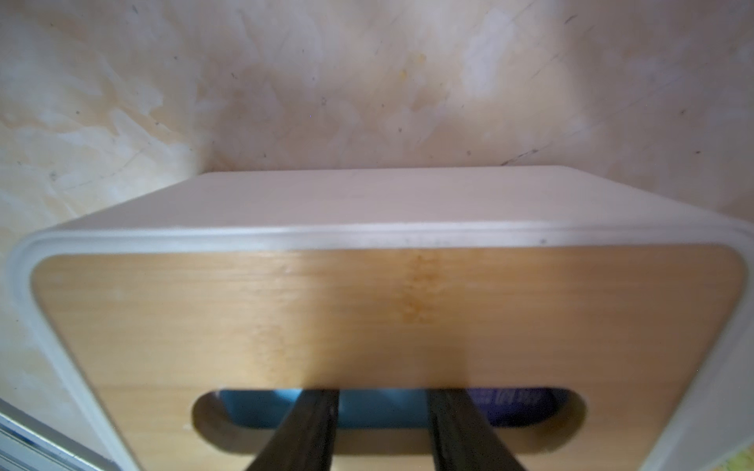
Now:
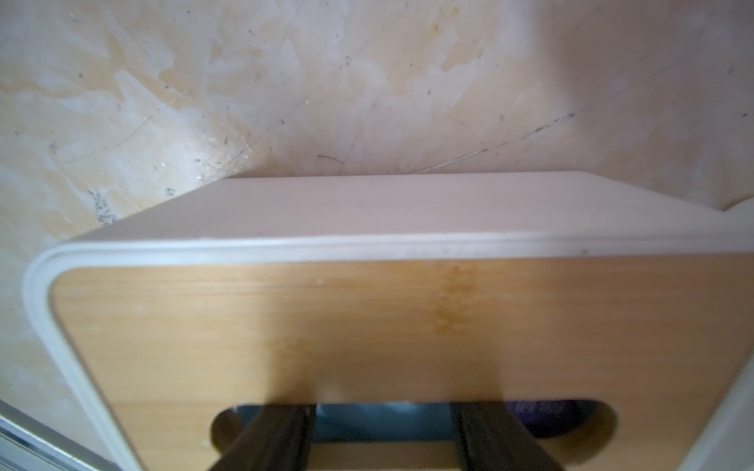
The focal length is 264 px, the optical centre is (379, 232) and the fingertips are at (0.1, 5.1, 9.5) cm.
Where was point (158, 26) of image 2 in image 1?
[148, 69]
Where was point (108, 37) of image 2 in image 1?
[102, 78]
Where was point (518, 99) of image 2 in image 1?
[483, 136]
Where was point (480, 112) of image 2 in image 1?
[448, 148]
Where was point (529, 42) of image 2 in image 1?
[491, 86]
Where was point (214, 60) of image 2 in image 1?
[200, 100]
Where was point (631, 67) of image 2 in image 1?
[588, 109]
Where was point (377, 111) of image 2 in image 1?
[352, 146]
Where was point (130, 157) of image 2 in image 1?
[125, 185]
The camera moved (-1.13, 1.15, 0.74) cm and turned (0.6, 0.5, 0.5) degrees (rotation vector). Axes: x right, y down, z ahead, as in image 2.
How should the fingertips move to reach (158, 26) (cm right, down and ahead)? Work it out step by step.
In image 1: (148, 69)
Lens distortion: small
Corrected for the turn = (148, 69) rotated by (-0.6, -0.5, -0.5) degrees = (144, 74)
Shift in y = 74 - 26 = 48 px
Pixels from centre = 74 - 232 = -158 px
Depth = (focal length * move down - pixels from centre * move ahead) / shift = (264 * 1.15 - (-158) * 0.74) / 48 = (303.6 - (-116.92)) / 48 = 420.52 / 48 = 8.8 cm
Right of the camera ~ -7.4 cm
Down from the camera ~ -6.4 cm
From the fingertips = (right, down, depth) - fingertips = (-7.4, -6.4, 8.8) - (0.1, 5.1, 9.5) = (-7.5, -11.5, -0.7) cm
Would the fingertips close on that exact spot? no
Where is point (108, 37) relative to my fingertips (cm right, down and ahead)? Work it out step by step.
In image 1: (102, 78)
Lens distortion: small
Corrected for the turn = (102, 78) rotated by (-0.6, -0.5, -0.5) degrees = (97, 83)
Shift in y = 83 - 37 = 46 px
Pixels from centre = 83 - 232 = -149 px
Depth = (focal length * move down - pixels from centre * move ahead) / shift = (264 * 1.15 - (-149) * 0.74) / 46 = (303.6 - (-110.26)) / 46 = 413.86 / 46 = 9.0 cm
Right of the camera ~ -9.3 cm
Down from the camera ~ -6.2 cm
From the fingertips = (right, down, depth) - fingertips = (-9.3, -6.2, 9.0) - (0.1, 5.1, 9.5) = (-9.4, -11.3, -0.5) cm
Would the fingertips close on that exact spot? no
